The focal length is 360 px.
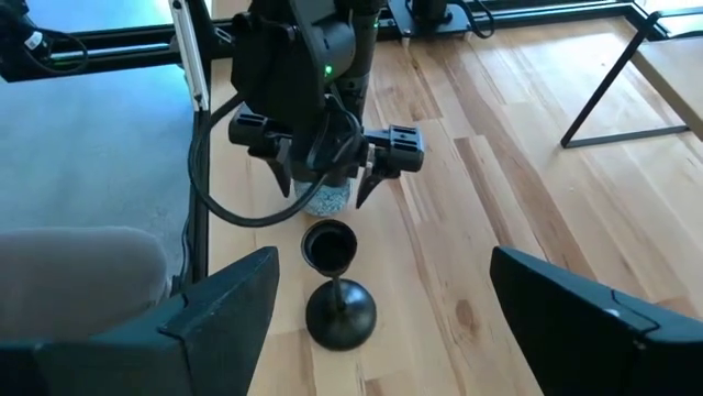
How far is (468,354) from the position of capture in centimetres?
33.4

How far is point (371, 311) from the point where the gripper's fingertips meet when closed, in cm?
24.9

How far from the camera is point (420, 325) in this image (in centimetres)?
34.7

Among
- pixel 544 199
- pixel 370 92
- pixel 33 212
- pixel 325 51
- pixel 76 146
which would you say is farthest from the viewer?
pixel 76 146

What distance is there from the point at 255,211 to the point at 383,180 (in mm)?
156

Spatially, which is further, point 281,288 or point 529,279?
point 281,288

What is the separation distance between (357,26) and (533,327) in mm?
234

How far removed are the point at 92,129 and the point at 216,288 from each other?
183.0 centimetres

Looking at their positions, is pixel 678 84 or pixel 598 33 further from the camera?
pixel 598 33

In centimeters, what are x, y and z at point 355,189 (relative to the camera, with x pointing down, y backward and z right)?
(-1.1, -43.2, -0.4)

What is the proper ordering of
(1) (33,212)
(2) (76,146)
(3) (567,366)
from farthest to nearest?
(2) (76,146)
(1) (33,212)
(3) (567,366)

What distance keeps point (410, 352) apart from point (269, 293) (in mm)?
275

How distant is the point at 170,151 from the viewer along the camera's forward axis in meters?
1.46

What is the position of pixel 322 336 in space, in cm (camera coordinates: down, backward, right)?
(12.7, -32.9, -3.4)

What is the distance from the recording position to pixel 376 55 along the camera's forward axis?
561mm

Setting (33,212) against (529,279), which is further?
(33,212)

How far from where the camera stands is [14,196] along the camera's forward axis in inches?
52.10

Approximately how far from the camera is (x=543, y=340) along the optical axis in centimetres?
8.3

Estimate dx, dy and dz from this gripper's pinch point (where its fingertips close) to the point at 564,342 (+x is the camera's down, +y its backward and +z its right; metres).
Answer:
(0.012, 0.033, 0.034)

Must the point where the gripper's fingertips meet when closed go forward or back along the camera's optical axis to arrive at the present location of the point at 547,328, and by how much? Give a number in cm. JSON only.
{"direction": "back", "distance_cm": 2.8}

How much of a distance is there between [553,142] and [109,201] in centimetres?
147.1

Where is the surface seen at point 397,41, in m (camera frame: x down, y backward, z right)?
(-0.257, -0.579, 0.063)

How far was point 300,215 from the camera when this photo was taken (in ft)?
1.34

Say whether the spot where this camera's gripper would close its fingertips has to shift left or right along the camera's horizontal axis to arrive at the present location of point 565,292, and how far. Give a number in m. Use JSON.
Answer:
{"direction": "right", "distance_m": 0.033}

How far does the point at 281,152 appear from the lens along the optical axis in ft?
1.14

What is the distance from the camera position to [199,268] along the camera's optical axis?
0.37 metres

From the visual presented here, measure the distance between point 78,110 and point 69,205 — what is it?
505mm
